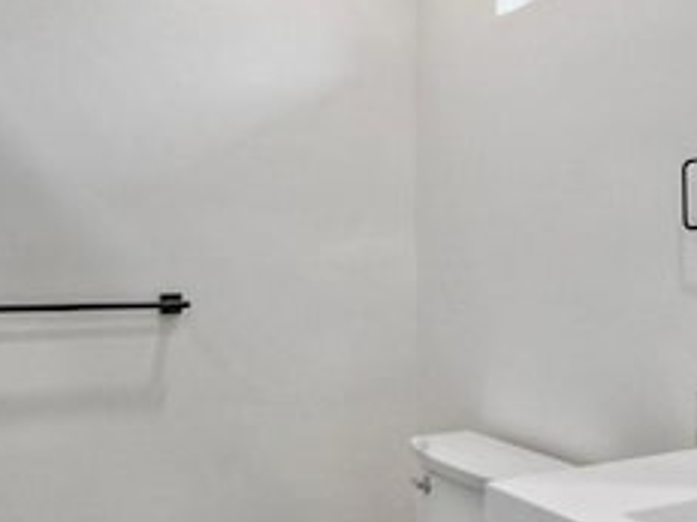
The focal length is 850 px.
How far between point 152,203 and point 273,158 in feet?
1.09

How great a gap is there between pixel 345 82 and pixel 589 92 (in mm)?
754

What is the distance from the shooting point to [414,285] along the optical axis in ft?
7.90

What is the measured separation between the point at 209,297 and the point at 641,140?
1.10 meters

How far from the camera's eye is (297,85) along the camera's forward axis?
2248 mm

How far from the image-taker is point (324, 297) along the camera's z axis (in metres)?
2.29

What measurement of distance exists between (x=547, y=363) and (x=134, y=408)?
3.20 feet

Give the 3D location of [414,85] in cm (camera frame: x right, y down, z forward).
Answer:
(20, -50, 242)

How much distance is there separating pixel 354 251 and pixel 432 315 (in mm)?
279

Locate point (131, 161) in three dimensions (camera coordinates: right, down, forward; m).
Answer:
(-0.51, -0.24, 2.06)

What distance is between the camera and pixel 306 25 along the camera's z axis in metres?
2.26

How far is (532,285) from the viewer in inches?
77.1

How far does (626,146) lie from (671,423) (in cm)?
56

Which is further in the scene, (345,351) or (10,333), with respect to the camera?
(345,351)

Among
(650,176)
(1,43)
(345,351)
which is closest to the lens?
(650,176)

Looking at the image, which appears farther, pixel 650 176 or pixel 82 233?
pixel 82 233

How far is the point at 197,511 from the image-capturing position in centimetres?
213

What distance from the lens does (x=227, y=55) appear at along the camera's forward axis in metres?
2.16

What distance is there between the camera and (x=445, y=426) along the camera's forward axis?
2.26 metres

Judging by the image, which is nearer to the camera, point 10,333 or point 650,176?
point 650,176

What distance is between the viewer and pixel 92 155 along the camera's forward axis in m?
2.02

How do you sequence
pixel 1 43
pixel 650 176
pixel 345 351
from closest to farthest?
pixel 650 176, pixel 1 43, pixel 345 351

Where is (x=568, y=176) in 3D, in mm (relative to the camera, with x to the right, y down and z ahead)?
(496, -189, 1850)
